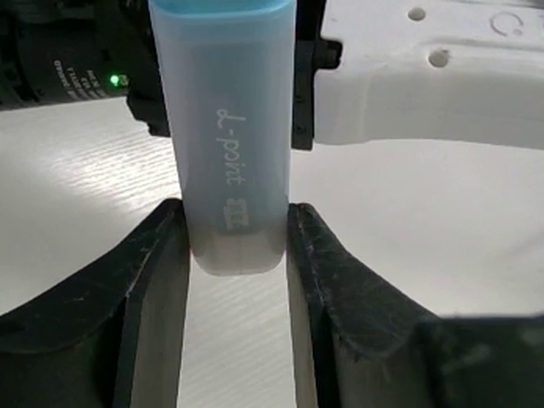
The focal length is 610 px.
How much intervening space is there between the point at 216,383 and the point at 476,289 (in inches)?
8.82

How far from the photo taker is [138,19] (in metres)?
0.228

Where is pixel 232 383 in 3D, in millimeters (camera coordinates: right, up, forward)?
(-25, -110, 387)

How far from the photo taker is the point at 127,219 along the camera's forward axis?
1.291ft

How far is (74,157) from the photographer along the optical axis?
1.289ft

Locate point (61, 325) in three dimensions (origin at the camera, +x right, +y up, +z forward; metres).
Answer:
(-0.026, -0.015, 0.076)

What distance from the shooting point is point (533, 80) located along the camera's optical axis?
8.80 inches

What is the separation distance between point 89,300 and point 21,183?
31.5 cm

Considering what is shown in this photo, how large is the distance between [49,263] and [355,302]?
12.41 inches

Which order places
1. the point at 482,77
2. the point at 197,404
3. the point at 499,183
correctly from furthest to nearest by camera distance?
the point at 499,183, the point at 197,404, the point at 482,77

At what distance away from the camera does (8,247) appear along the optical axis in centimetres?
35.9

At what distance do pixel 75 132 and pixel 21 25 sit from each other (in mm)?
162

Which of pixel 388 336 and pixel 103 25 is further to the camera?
pixel 103 25

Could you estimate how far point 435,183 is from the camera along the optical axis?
509 millimetres

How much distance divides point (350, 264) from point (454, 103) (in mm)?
156

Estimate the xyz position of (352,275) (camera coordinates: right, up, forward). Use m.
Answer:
(0.013, -0.011, 0.097)

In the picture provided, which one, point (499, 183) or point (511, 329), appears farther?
point (499, 183)

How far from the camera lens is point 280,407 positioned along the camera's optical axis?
0.395 m

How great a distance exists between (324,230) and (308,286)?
28 mm

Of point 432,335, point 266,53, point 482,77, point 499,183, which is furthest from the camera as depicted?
point 499,183

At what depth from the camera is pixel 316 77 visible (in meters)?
0.231

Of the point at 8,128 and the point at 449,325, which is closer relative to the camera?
the point at 449,325

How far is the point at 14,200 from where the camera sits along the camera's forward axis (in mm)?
369
